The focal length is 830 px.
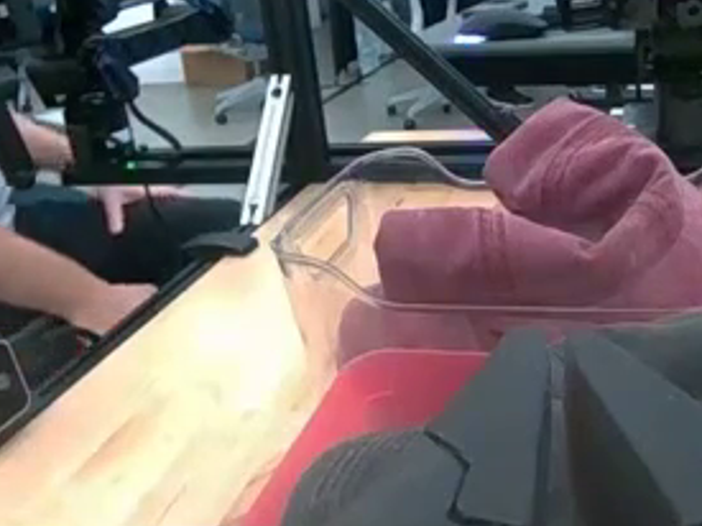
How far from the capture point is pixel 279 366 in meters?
0.508

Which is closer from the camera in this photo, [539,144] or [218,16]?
[539,144]

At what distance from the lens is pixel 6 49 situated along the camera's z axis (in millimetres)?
720

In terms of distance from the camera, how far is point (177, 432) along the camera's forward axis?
46.4 cm

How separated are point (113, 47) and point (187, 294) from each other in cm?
37.1

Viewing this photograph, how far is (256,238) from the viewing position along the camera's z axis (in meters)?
0.694

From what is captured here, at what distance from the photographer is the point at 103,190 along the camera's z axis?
0.914 metres

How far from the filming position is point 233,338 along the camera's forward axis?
55.2 centimetres

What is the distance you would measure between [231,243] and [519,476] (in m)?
0.630

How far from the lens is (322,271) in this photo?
0.391 metres

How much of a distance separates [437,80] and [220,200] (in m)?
0.239

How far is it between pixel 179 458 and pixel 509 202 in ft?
0.693

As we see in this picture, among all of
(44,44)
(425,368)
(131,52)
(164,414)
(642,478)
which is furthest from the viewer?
(131,52)

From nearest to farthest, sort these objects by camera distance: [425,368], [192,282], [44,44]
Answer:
[425,368]
[192,282]
[44,44]

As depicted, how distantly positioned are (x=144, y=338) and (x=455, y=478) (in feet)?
1.729

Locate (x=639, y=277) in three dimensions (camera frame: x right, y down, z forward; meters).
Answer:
(0.129, 0.007, 0.358)

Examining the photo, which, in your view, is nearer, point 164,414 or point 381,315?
point 381,315

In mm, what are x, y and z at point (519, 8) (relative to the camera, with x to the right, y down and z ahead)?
(240, -362, 1145)

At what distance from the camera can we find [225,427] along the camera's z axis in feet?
1.503

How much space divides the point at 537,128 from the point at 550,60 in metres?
0.610

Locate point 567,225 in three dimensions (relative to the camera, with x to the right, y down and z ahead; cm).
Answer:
(10.7, -1.8, 39.6)

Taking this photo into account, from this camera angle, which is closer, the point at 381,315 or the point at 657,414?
the point at 657,414

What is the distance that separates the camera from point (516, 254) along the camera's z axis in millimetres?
363
